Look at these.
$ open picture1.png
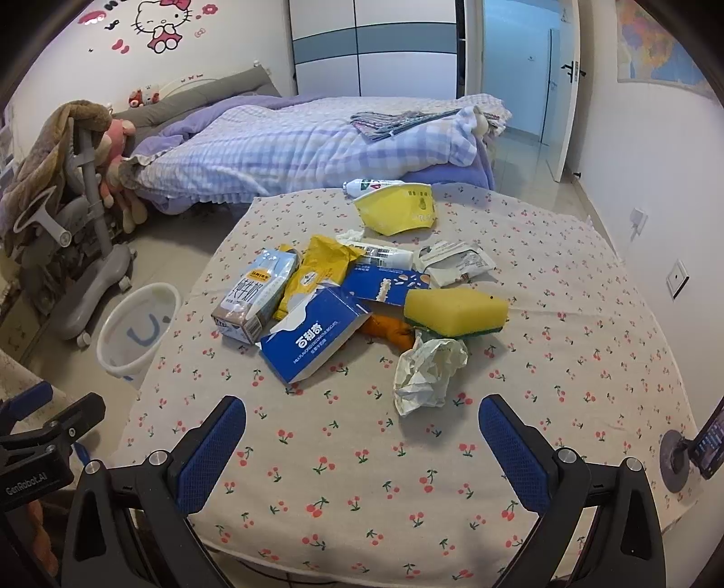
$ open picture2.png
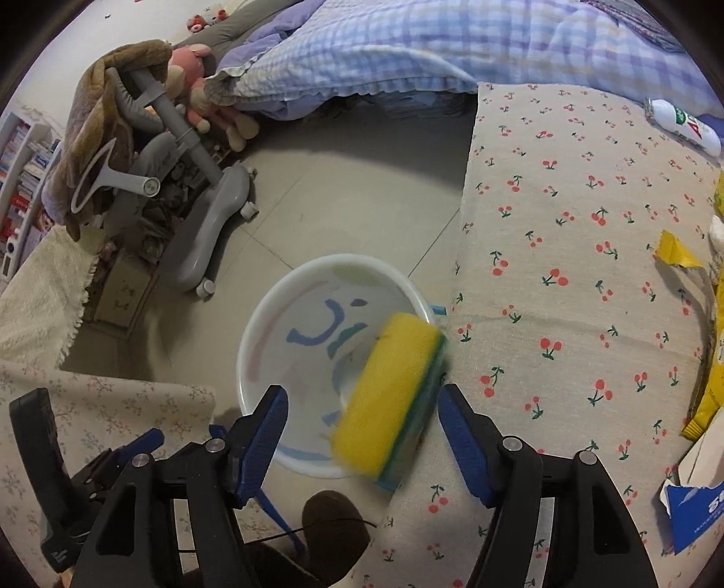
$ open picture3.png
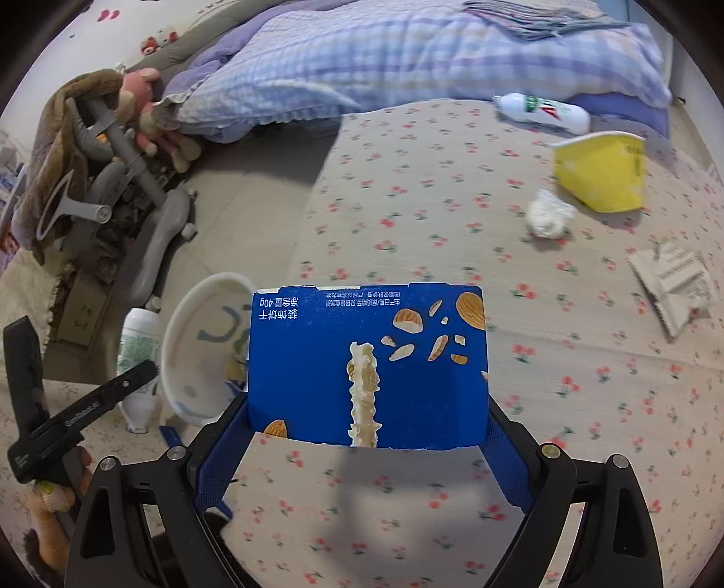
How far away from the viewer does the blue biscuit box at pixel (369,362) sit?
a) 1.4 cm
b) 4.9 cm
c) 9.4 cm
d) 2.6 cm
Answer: c)
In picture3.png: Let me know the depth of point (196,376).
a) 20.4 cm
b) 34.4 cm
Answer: b)
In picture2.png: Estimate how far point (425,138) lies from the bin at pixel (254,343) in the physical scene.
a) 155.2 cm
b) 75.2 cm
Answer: b)
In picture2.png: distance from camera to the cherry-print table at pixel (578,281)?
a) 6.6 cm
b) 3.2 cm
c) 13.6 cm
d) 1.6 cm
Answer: c)
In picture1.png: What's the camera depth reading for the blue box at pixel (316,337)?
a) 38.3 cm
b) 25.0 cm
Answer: b)
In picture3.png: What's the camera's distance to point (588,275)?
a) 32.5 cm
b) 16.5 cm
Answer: b)
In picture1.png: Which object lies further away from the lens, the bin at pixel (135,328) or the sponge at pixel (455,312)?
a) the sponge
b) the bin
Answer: b)
